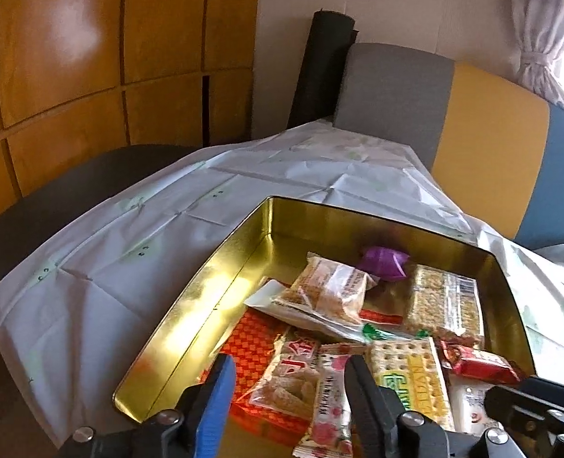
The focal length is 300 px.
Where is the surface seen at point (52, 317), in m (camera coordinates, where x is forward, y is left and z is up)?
(0.226, 0.239, -0.078)

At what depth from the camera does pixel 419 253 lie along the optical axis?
1.008 ft

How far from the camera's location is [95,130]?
0.67 m

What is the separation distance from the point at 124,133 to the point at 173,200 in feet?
1.71

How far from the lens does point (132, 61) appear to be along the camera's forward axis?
69.8cm

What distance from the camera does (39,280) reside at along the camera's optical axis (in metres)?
0.27

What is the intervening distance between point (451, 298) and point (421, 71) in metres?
0.91

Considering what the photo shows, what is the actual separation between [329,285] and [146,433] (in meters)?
0.20

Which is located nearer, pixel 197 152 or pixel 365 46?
pixel 197 152

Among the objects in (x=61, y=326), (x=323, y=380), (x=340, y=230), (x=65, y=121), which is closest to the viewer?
(x=323, y=380)

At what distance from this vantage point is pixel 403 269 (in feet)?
0.94

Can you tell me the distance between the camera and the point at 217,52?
3.375 ft

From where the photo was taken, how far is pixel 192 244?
0.34 metres

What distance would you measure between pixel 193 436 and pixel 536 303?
42.8cm

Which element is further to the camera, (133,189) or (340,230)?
(133,189)

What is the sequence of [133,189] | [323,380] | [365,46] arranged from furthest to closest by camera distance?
[365,46]
[133,189]
[323,380]

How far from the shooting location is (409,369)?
15.5 cm

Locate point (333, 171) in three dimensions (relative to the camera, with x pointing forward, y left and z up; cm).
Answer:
(53.0, -9.3, 10.6)

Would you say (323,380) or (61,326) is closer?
(323,380)

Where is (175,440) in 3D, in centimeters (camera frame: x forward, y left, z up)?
(6.1, 3.0, -5.6)

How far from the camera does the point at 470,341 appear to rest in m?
0.19

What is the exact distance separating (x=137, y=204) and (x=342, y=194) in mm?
320

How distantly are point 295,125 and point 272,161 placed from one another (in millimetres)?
650
